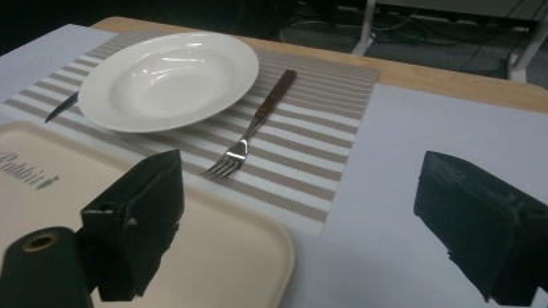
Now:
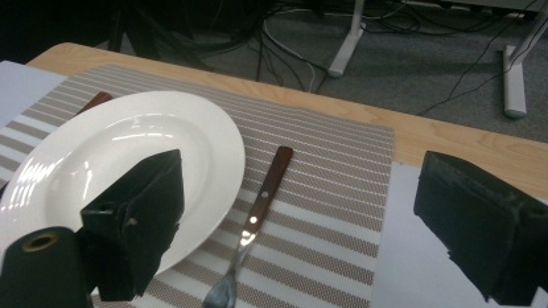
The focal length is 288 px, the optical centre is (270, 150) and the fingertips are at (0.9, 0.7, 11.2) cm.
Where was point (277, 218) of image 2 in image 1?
[280, 112]
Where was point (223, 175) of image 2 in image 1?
[240, 80]
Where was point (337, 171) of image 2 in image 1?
[329, 87]
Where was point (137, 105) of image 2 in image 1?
[180, 39]
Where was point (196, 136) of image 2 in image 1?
[223, 60]
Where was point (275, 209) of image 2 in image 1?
[279, 107]
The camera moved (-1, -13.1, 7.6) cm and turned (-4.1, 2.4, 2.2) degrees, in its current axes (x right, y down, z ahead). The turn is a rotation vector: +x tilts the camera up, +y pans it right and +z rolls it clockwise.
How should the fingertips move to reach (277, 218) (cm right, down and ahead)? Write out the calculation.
Same point in image 1: (280, 112)
Lens distortion: small
Corrected for the turn = (280, 112) rotated by (4.1, -2.4, -2.2) degrees = (266, 91)
Parallax in y = 91 - 218 = -127 px
Pixels from centre = 91 - 150 = -59 px
Depth = (focal length * move down - pixels from centre * move ahead) / parallax = (288 * (-13.1) - (-59) * 7.6) / (-127) = (-3772.8 - (-448.4)) / (-127) = -3324.4 / (-127) = 26.2 cm
Right of the camera = (x - centre x) * depth / focal length = (277 - 270) * 26.2 / 288 = 0.6 cm
Down from the camera = (y - centre y) * depth / focal length = (218 - 150) * 26.2 / 288 = 6.2 cm
Offset = (right, down, depth) - fingertips = (0.6, 6.2, 26.2) - (0.9, 0.7, 11.2) = (-0.3, 5.5, 15.0) cm
Is that point where the fingertips would close? no
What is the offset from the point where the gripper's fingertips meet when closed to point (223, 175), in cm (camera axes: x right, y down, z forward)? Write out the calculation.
Same point in image 1: (240, 80)
Lens distortion: small
Corrected for the turn = (240, 80) rotated by (4.1, -2.4, -2.2) degrees = (224, 59)
Parallax in y = 59 - 175 = -116 px
Pixels from centre = 59 - 150 = -91 px
Depth = (focal length * move down - pixels from centre * move ahead) / parallax = (288 * (-13.1) - (-91) * 7.6) / (-116) = (-3772.8 - (-691.6)) / (-116) = -3081.2 / (-116) = 26.6 cm
Right of the camera = (x - centre x) * depth / focal length = (223 - 270) * 26.6 / 288 = -4.3 cm
Down from the camera = (y - centre y) * depth / focal length = (175 - 150) * 26.6 / 288 = 2.3 cm
Offset = (right, down, depth) - fingertips = (-4.3, 2.3, 26.6) - (0.9, 0.7, 11.2) = (-5.2, 1.6, 15.4) cm
Is that point where the fingertips would close? no
